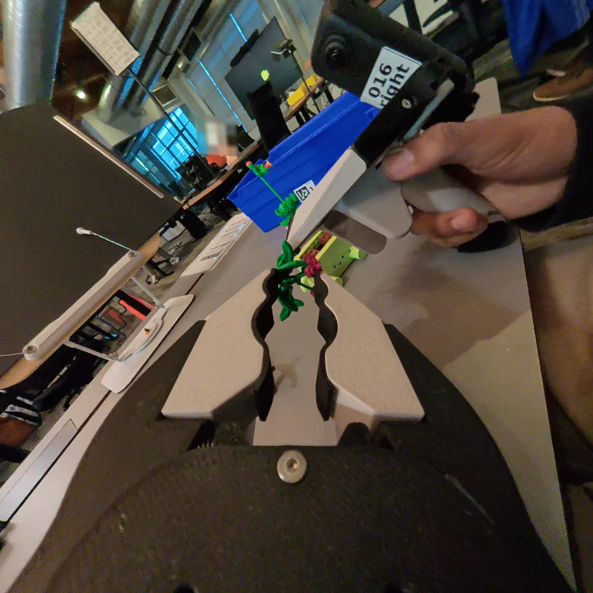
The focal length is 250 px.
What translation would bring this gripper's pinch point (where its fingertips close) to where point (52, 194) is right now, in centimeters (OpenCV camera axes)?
(-40.2, -15.4, 25.8)

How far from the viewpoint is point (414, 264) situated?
0.230 m

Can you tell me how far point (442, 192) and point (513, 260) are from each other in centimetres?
7.2

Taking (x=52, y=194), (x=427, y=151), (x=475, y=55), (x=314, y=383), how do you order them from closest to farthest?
(x=427, y=151) → (x=314, y=383) → (x=52, y=194) → (x=475, y=55)

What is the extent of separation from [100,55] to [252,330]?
8.841ft

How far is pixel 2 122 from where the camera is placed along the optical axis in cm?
40.2

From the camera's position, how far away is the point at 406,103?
0.137m

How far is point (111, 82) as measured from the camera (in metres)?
4.962

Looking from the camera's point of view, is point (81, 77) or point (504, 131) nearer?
point (504, 131)

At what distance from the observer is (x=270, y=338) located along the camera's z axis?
0.283 metres

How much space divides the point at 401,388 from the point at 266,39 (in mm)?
6747

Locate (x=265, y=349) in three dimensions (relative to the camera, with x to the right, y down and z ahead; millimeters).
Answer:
(-10, 17, 82)

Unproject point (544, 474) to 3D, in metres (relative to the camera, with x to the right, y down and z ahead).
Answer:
(0.106, 0.076, 0.106)

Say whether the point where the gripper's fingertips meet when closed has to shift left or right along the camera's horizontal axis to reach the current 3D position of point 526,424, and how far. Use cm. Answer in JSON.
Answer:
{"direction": "right", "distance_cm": 11.0}

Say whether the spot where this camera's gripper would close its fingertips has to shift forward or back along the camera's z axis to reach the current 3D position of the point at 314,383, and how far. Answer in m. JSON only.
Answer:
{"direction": "forward", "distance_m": 0.054}

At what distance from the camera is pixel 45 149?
16.48 inches

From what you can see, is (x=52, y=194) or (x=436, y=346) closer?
(x=436, y=346)

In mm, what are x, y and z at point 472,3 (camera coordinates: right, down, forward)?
(766, -1274, 1083)

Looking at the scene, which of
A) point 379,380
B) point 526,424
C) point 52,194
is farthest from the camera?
point 52,194

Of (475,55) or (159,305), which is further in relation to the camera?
(475,55)

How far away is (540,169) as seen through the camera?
0.146 metres

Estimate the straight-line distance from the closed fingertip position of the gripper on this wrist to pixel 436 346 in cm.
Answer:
10.8

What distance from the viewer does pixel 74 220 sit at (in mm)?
415

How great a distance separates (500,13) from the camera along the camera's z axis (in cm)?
116.6

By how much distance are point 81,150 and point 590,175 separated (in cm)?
65.4

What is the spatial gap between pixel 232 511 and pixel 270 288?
0.283 feet

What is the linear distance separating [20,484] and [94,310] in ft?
1.074
